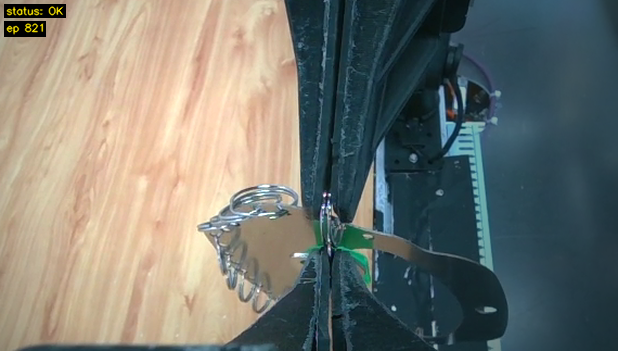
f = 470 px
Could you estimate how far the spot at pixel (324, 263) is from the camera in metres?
0.128
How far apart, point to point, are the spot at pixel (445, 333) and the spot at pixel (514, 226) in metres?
0.149
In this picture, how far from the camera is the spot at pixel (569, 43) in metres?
0.643
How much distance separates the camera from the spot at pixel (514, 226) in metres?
0.519
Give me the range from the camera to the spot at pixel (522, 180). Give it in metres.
0.546
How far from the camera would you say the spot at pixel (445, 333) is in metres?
0.469
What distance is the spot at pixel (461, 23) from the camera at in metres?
0.166
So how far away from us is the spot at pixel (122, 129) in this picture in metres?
0.655
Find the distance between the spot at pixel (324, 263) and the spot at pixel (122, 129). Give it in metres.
0.593
